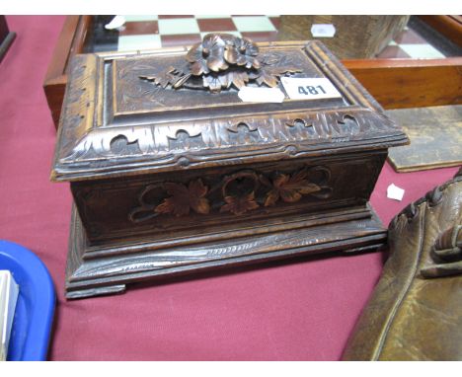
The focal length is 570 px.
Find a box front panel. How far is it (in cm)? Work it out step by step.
Position in the image: (222, 195)
Endpoints: (80, 216), (376, 178)
Apparent size = √((376 − 80)² + (216 − 178)²) = 298 px
Actual size ≈ 20.3 cm
Depth = focal length × actual size / apparent size = 570 × 20.3 / 298 = 38.8 cm
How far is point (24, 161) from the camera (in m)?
0.509
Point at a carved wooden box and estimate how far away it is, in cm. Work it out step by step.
Position in the image: (214, 163)
Endpoints: (54, 178), (404, 139)
Apparent size = √((404 − 54)² + (178 − 139)²) = 352 px
Actual size ≈ 23.9 cm
Depth = focal length × actual size / apparent size = 570 × 23.9 / 352 = 38.7 cm
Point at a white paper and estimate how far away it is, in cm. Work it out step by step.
Position in the image: (309, 88)
Endpoints: (282, 84), (341, 95)
Apparent size = √((341 − 282)² + (95 − 84)²) = 60 px
Actual size ≈ 4.2 cm
Depth = focal length × actual size / apparent size = 570 × 4.2 / 60 = 39.9 cm
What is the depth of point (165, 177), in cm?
36.4
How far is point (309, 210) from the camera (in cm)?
41.6
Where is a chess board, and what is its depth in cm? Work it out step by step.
Position in the image: (223, 24)
Endpoints: (96, 30), (442, 53)
Apparent size = √((442 − 96)² + (53 − 30)²) = 347 px
Actual size ≈ 41.1 cm
Depth = focal length × actual size / apparent size = 570 × 41.1 / 347 = 67.5 cm
